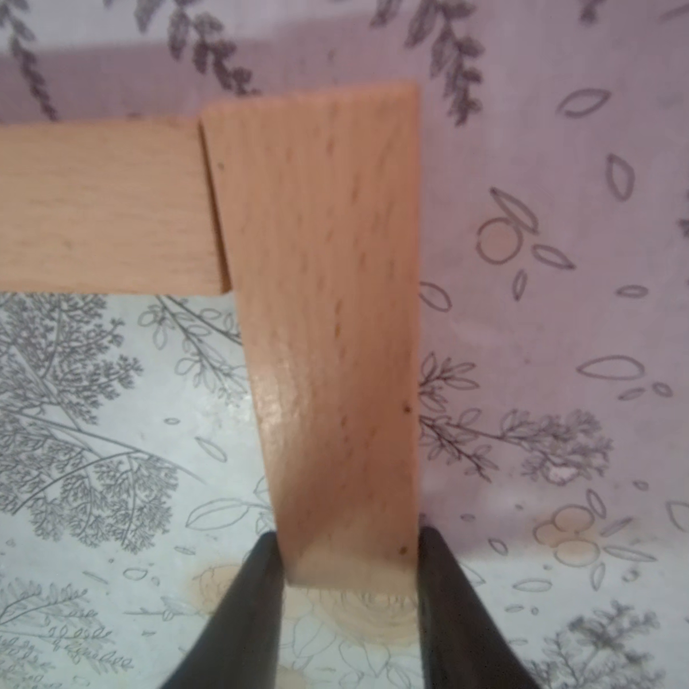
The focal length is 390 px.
The separation between the fingertips and the plain tan rectangular wooden bar located at [71, 206] measures 3.5 in.
